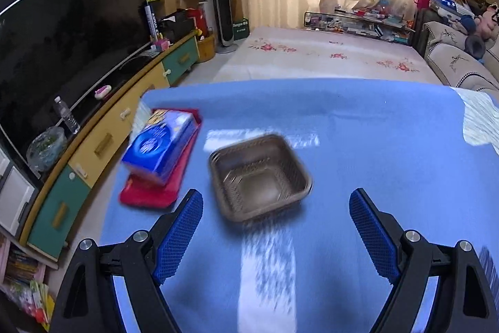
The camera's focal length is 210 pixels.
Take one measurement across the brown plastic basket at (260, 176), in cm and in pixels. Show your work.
Physical size ≈ 7.2 cm
Opposite edges: (213, 191), (300, 162)
Size in pixels = √((300 - 213)² + (191 - 162)²) = 92 px
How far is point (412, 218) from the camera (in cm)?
15.1
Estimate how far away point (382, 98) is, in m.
0.242
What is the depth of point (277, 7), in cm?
225.9
